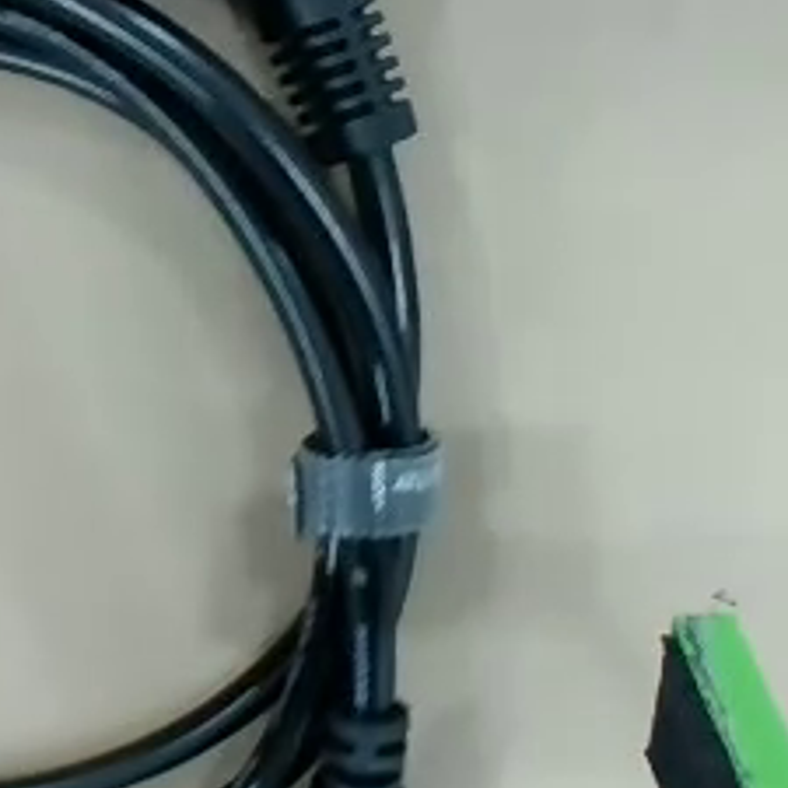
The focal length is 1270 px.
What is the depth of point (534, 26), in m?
0.174
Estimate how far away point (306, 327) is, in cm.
16.2
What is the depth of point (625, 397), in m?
0.181
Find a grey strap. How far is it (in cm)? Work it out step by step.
Location: (372, 495)
Edges: (291, 495), (438, 487)
Apparent size = √((438 - 291)² + (495 - 487)²) = 147 px
Real size ≈ 1.9 cm
Distance = focal length × real size / apparent size = 1270 × 1.9 / 147 = 16.4 cm
